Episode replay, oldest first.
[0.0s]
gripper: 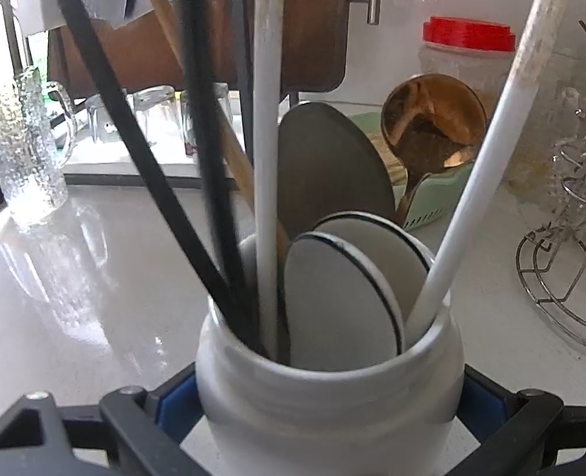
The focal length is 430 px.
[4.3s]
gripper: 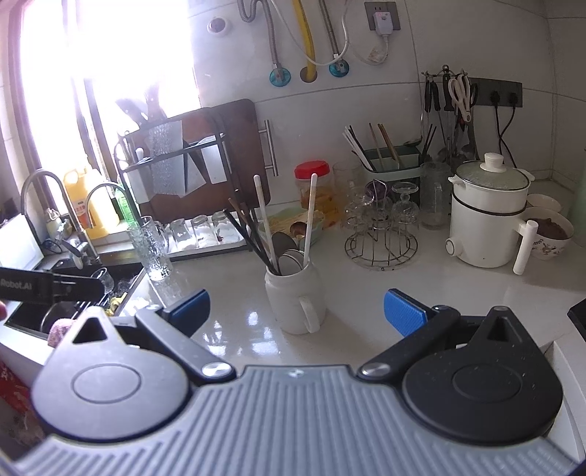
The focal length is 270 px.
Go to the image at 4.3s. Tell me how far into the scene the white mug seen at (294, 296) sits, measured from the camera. Roughly 389 millimetres.
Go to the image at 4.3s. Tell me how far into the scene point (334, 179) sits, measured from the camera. It's roughly 706 millimetres from the lens.
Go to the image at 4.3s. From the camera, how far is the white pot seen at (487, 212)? Maybe 403 millimetres.
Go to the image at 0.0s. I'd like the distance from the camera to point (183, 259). 339 millimetres or so.
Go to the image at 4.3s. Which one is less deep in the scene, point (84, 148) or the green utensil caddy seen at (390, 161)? Pretty sure it's the green utensil caddy seen at (390, 161).
